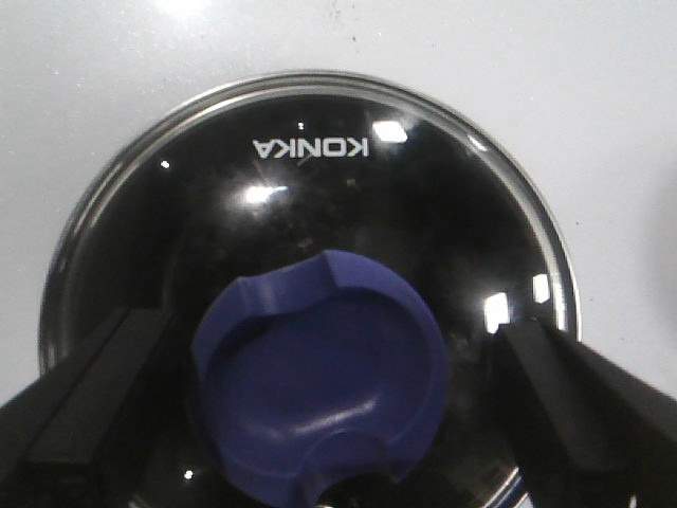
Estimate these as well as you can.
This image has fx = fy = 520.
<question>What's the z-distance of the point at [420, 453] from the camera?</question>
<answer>Around 11.1 cm</answer>
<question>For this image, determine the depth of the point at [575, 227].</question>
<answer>Around 26.4 cm</answer>
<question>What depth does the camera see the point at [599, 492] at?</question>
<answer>Around 7.6 cm</answer>
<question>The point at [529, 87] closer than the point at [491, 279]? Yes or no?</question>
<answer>No</answer>
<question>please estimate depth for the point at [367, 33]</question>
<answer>Around 26.4 cm</answer>
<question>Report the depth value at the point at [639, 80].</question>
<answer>Around 26.9 cm</answer>
